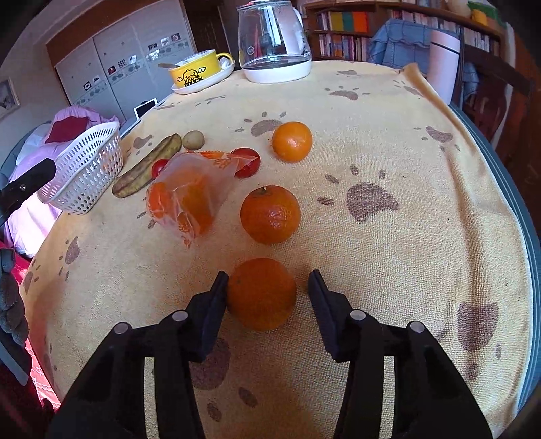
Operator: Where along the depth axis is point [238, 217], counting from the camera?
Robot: 16.5 centimetres
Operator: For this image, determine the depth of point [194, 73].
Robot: 38.3 centimetres
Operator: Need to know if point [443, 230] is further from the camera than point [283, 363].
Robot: yep
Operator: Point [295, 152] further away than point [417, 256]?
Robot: yep
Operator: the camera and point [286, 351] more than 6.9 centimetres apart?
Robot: yep
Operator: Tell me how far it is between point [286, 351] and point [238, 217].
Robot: 10.6 centimetres
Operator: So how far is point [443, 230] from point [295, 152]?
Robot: 14.4 centimetres
